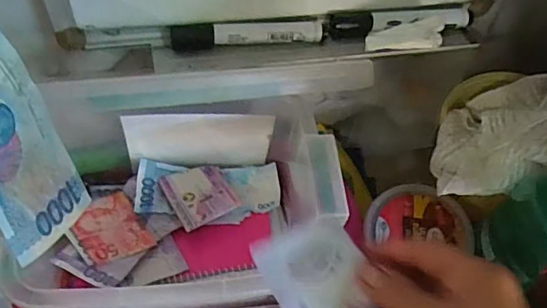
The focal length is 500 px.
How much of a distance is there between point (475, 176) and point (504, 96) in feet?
0.301

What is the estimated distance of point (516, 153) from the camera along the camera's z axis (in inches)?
18.75

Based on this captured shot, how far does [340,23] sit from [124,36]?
19.3 cm

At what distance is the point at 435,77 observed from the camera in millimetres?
599

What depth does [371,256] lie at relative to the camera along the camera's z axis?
0.315 m

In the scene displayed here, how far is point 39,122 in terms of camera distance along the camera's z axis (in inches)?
10.83

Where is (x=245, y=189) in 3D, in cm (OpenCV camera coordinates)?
(-3.2, 4.1, 56.3)

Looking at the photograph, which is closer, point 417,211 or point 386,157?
point 417,211

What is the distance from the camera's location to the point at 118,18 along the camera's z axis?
41.1 centimetres

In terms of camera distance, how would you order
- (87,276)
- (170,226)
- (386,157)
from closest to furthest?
(87,276), (170,226), (386,157)

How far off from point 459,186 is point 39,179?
381 millimetres

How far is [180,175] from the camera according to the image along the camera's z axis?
0.557 m

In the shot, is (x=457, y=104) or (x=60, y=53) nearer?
(x=60, y=53)

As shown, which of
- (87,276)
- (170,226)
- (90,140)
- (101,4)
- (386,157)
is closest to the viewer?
(101,4)

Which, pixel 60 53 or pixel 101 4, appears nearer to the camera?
pixel 101 4

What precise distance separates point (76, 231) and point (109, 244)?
1.39 inches

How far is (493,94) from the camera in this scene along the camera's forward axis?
1.726ft

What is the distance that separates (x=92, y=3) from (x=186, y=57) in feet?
0.281

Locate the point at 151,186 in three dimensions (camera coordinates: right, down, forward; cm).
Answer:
(-13.2, 3.6, 53.9)

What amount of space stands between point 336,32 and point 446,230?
0.834 ft

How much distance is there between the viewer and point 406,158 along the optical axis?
670mm

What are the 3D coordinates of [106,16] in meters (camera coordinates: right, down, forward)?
(-0.136, -0.111, 0.406)

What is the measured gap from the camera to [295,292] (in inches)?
11.52
